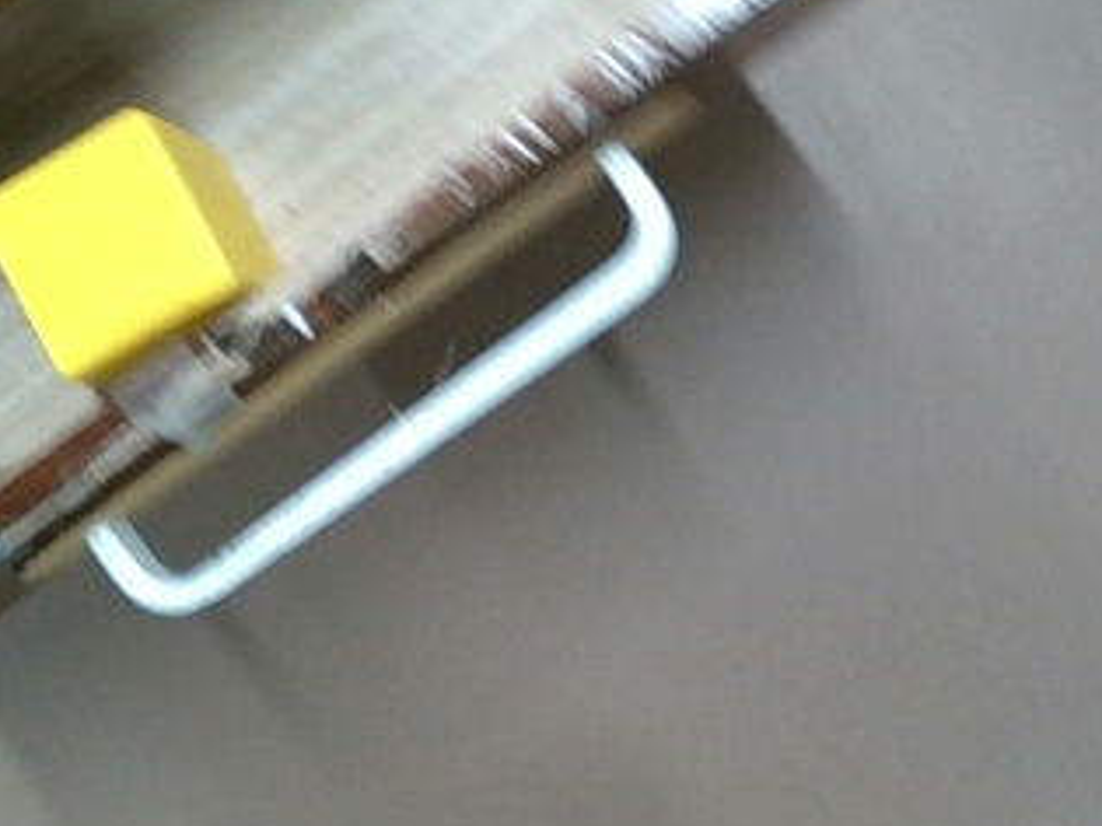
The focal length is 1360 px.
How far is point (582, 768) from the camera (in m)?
0.47
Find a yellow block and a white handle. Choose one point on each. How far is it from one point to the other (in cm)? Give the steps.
Yellow block: at (127, 239), depth ≈ 31.4 cm
White handle: at (606, 295), depth ≈ 32.5 cm
Difference in the image plane ≈ 11.2 cm
Depth difference = 32.5 − 31.4 = 1.1 cm
Straight-line distance = √(difference in the image plane² + depth difference²) = √(11.2² + 1.1²) = 11.3 cm
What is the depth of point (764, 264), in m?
0.47
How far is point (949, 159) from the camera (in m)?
0.47
